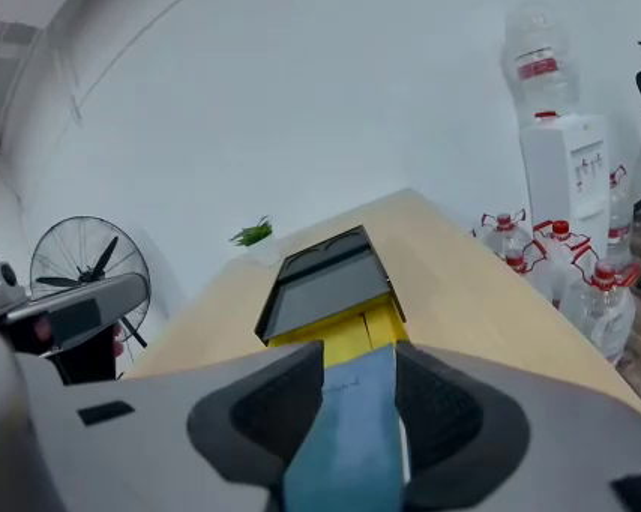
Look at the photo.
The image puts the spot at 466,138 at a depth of 76.5 cm.
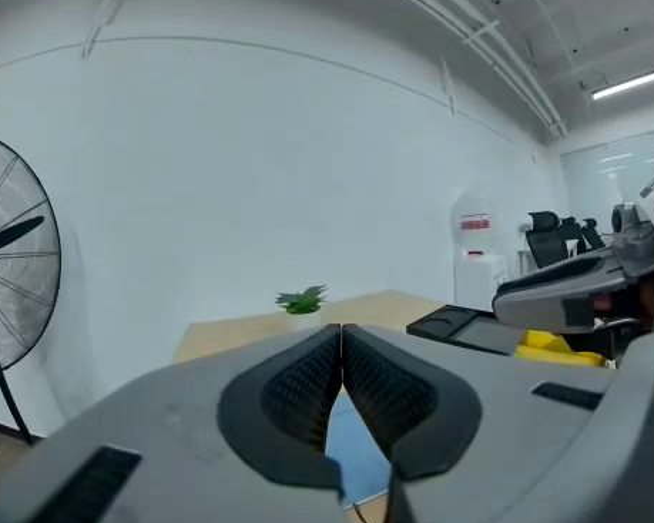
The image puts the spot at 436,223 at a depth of 129.8 cm.
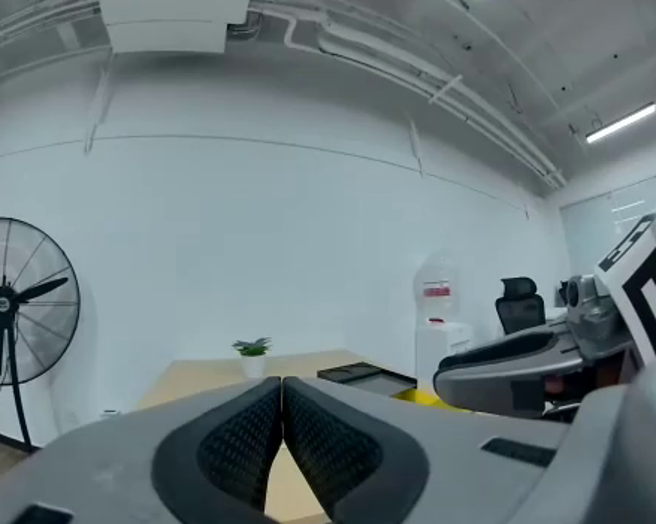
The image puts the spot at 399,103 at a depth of 206.3 cm.
